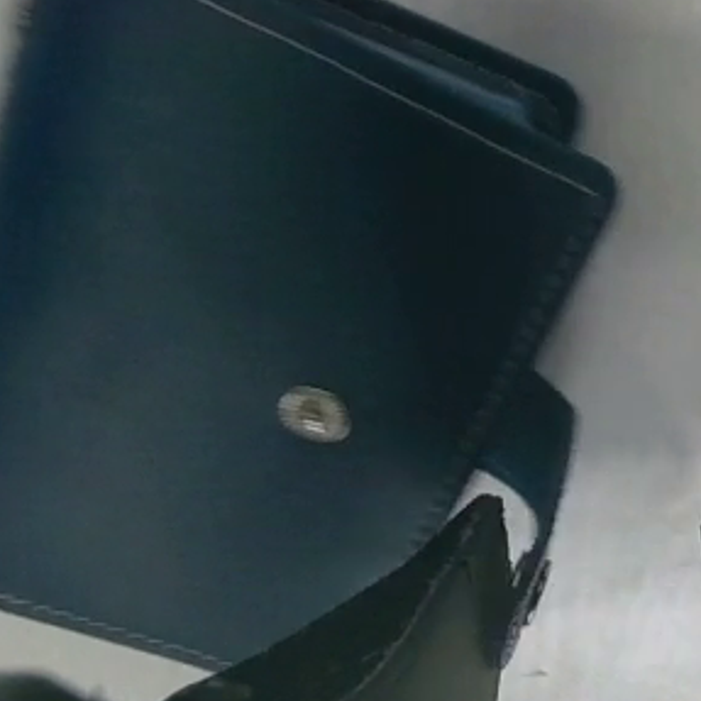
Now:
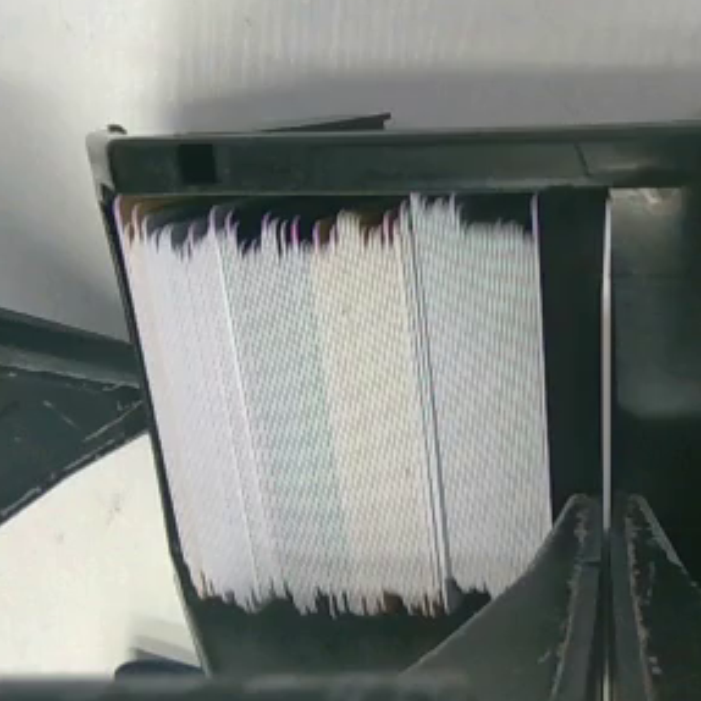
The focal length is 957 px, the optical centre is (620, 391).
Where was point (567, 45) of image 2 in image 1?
out of view
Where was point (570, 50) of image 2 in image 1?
out of view
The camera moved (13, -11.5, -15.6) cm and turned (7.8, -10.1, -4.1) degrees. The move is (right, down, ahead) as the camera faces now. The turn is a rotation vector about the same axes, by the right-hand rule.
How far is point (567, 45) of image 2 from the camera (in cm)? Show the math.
Match in image 1: out of view, so can't triangulate
Depth by eye ≈ 21.9 cm
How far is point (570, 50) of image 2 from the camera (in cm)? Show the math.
Match in image 1: out of view, so can't triangulate
Depth by eye ≈ 21.9 cm
